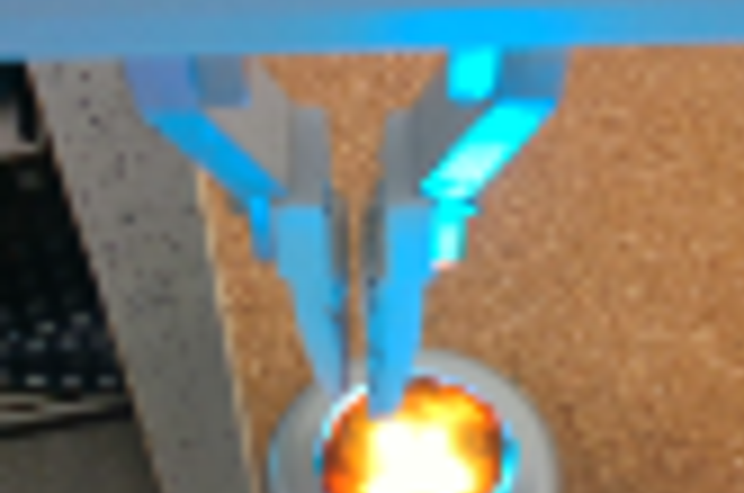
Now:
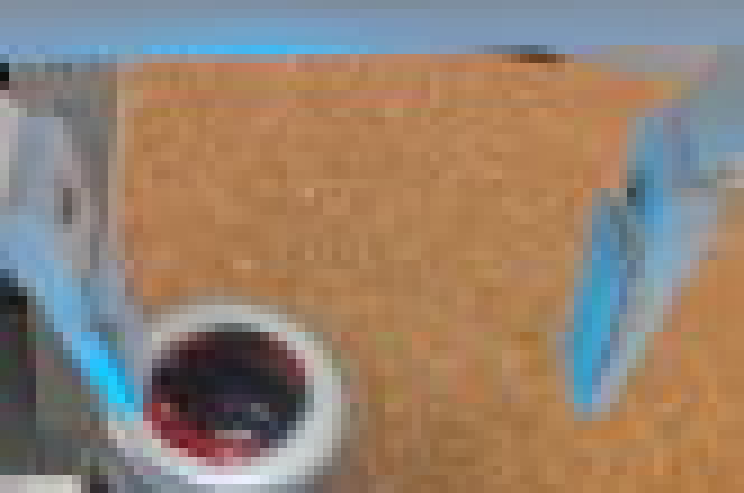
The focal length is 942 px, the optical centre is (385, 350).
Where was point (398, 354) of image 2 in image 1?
[576, 368]
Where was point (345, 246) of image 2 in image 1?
[478, 265]
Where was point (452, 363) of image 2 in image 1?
[641, 363]
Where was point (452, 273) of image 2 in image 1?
[607, 264]
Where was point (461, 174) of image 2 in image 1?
[581, 157]
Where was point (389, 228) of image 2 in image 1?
[521, 233]
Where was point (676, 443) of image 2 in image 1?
out of view
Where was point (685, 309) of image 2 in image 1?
out of view
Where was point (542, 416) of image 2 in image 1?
out of view
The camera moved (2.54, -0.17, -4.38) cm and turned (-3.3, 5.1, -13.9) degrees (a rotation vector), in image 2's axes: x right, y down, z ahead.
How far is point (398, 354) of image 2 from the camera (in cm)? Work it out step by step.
Same point in image 1: (576, 368)
Lens distortion: small
Corrected for the turn = (576, 368) rotated by (3.3, -5.1, 13.9) degrees = (487, 349)
Shift in x = 487 - 398 = 89 px
Pixels from centre = 487 - 385 = 102 px
Depth = (focal length · move right - pixels from centre · move ahead) / shift = (942 · 2.54 - 102 · (-4.38)) / 89 = (2392.68 - (-446.76)) / 89 = 2839.44 / 89 = 31.9 cm
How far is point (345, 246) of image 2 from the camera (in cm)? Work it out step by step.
Same point in image 1: (478, 265)
Lens distortion: small
Corrected for the turn = (478, 265) rotated by (3.3, -5.1, 13.9) degrees = (419, 226)
Shift in x = 419 - 345 = 74 px
Pixels from centre = 419 - 385 = 34 px
Depth = (focal length · move right - pixels from centre · move ahead) / shift = (942 · 2.54 - 34 · (-4.38)) / 74 = (2392.68 - (-148.92)) / 74 = 2541.6 / 74 = 34.3 cm
